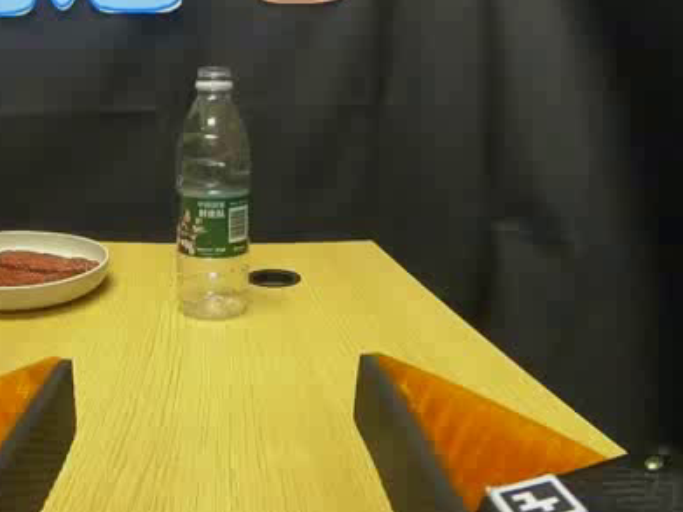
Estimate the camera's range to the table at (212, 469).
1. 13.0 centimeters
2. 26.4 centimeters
2
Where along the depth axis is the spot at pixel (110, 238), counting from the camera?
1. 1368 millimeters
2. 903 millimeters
2
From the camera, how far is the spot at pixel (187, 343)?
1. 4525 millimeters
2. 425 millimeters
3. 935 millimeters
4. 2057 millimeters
2
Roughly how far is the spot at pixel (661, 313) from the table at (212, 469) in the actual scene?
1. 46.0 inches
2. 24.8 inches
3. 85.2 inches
2
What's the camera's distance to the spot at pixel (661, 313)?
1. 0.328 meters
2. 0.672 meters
2
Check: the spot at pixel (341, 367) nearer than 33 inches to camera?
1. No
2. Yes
2
